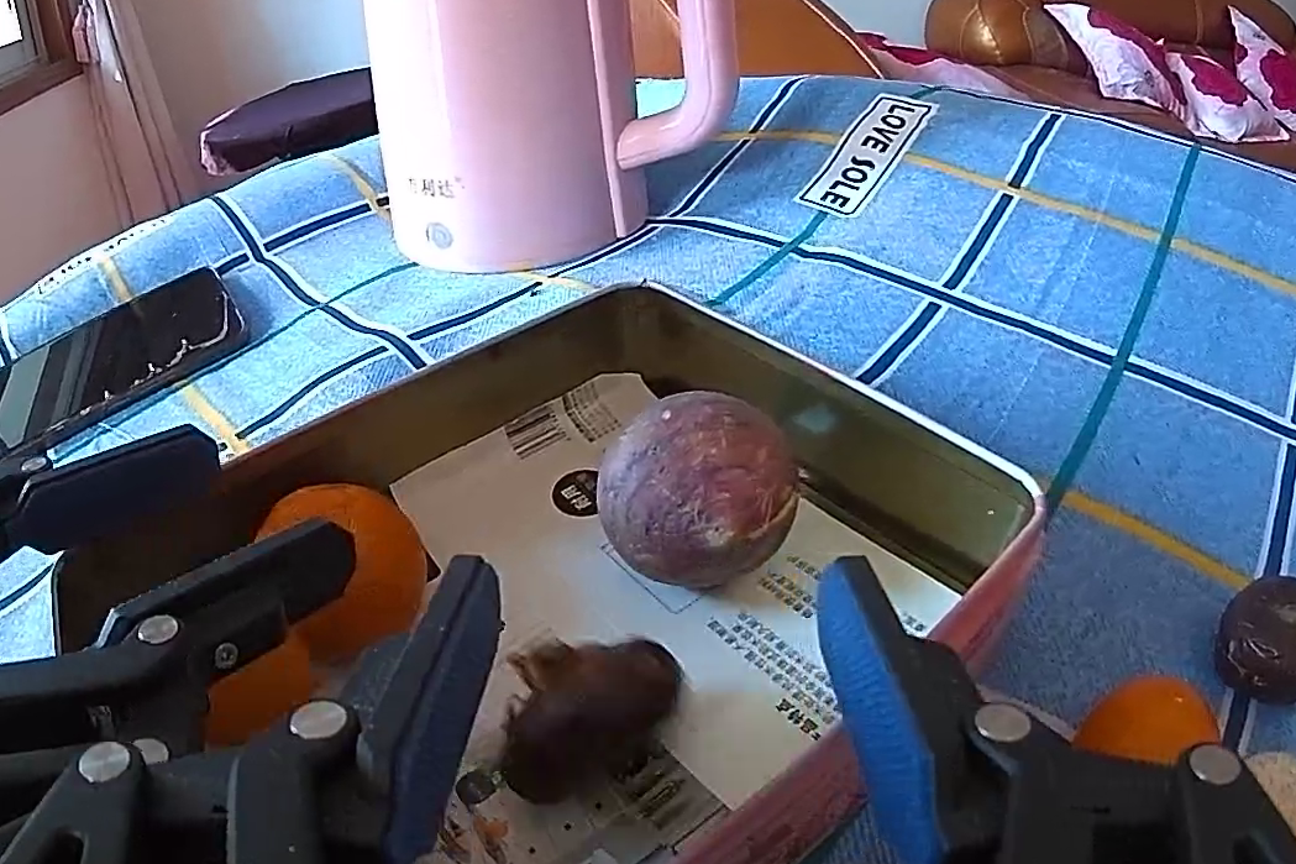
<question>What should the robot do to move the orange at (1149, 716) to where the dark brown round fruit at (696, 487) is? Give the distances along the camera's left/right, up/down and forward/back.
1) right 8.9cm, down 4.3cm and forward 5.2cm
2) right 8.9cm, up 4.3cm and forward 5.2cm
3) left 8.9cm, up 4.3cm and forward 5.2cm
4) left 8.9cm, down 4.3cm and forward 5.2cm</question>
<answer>3)</answer>
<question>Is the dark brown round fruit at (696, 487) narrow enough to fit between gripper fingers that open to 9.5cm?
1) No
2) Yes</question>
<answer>2)</answer>
